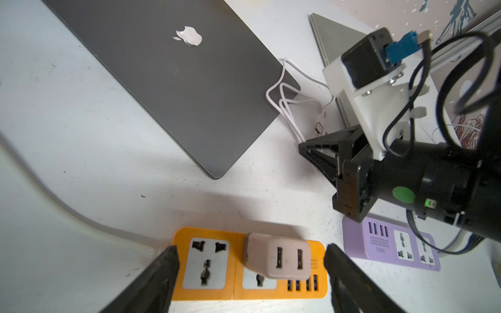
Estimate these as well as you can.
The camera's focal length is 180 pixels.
(1) how far forward along the approach axis is the orange power strip seen at (209, 235) relative to the finger tips
Report lengths in mm.
Solution: 43 millimetres.
(2) Sideways distance, fingertips to the orange power strip seen at (209, 235)? Report lengths in mm.
Solution: Left by 35 millimetres.
